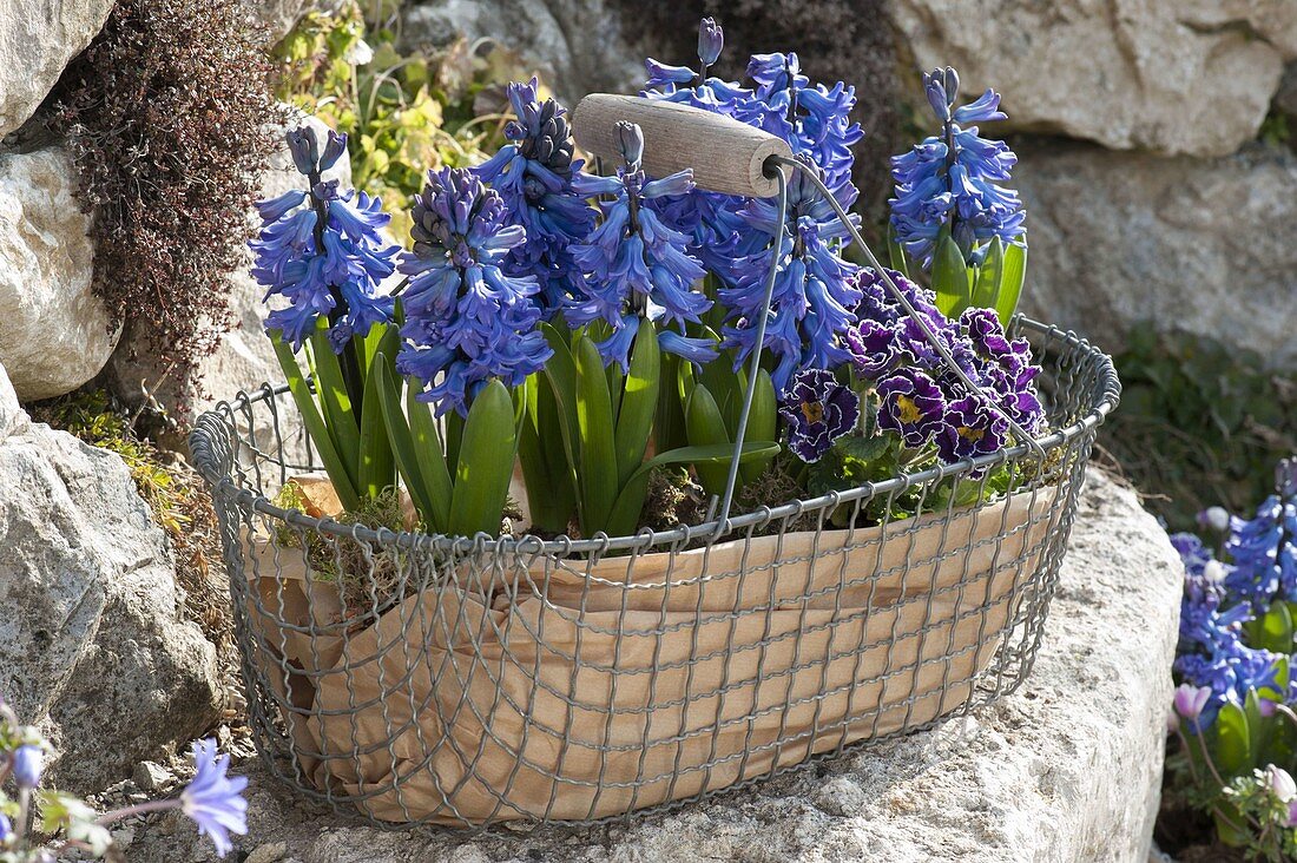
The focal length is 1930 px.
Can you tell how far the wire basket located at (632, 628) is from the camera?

0.966 meters

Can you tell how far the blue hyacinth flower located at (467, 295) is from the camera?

0.926 meters

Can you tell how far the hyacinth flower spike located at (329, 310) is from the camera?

1.003 meters

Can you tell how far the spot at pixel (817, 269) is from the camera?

1.025 meters

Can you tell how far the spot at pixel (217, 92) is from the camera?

1.205 meters

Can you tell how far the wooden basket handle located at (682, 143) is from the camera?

0.984 meters

